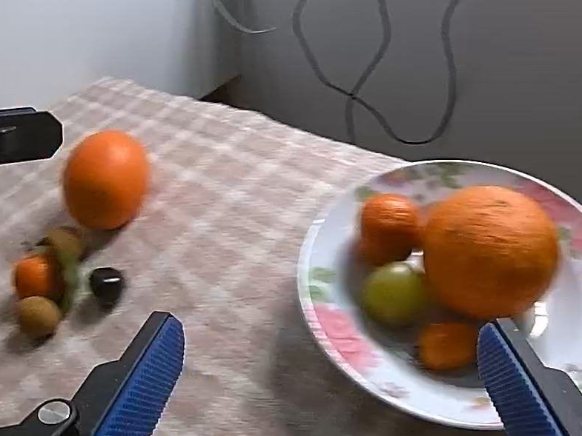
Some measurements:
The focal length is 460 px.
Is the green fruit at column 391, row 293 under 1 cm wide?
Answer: No.
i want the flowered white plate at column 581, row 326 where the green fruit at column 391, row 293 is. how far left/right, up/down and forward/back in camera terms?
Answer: Left 10.2 cm, up 2.1 cm and forward 1.0 cm.
